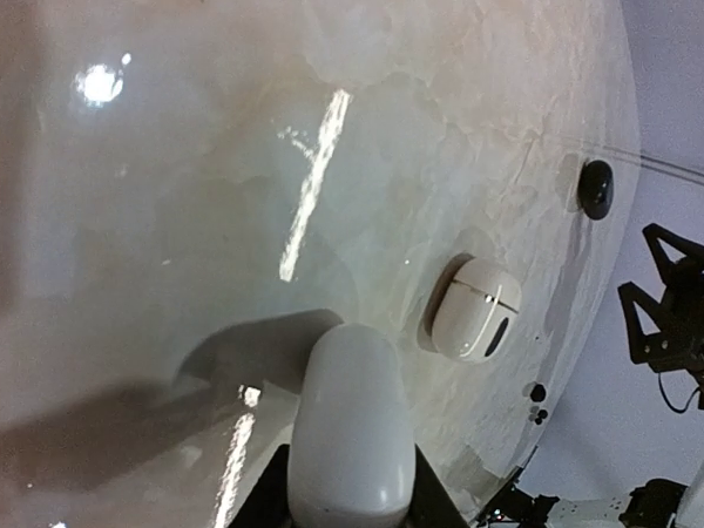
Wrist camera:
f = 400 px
Depth-wise, of point (655, 58) and point (123, 476), the nearer is point (123, 476).
Point (606, 157) and the white case at (349, 431) sit about forty centimetres from each other.
Between point (345, 201) and the white case at (349, 431), the one closer to the camera is the white case at (349, 431).
Seen from the camera, point (606, 157) lies at a depth of thirty-four centimetres.
In this image, the depth of point (45, 486) is roughly six centimetres.
